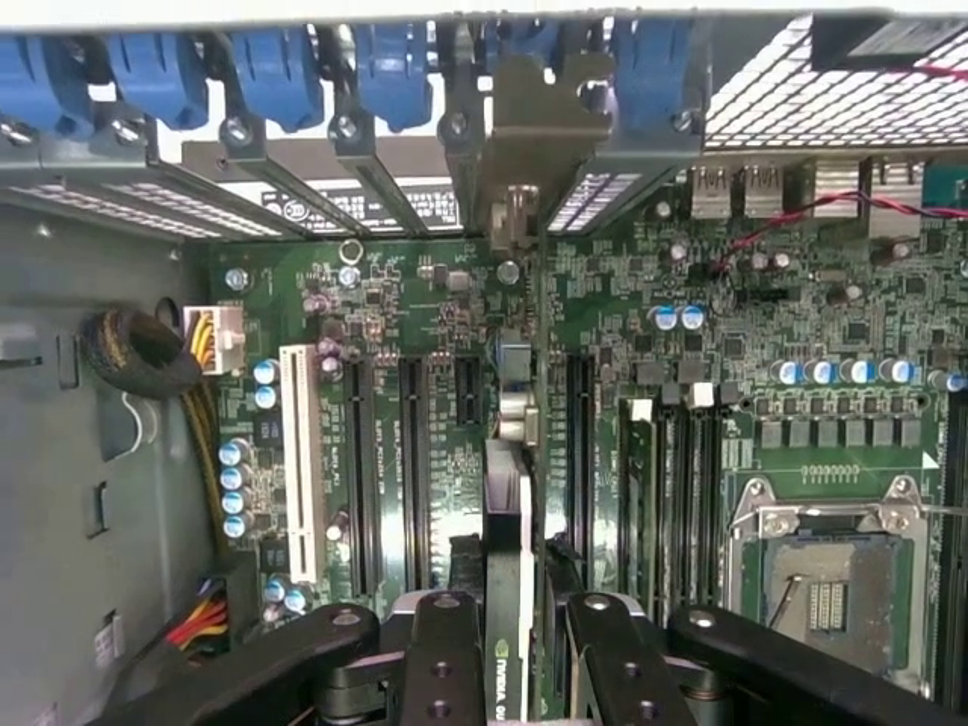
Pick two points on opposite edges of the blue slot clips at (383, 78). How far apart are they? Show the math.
Actual span ≈ 1.1 cm
Edge pixels: (357, 81), (427, 73)
Apparent span = √((427 - 357)² + (81 - 73)²) = 70 px
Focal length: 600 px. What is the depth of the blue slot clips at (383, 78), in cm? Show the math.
Distance = focal length · actual span / apparent span = 600 · 1.1 / 70 = 9.4 cm
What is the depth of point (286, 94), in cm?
9.6
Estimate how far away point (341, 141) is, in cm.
10.9
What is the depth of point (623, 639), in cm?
9.3
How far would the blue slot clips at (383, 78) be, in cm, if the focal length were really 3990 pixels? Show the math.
Distance = focal length · actual span / apparent span = 3990 · 1.1 / 70 = 62.7 cm
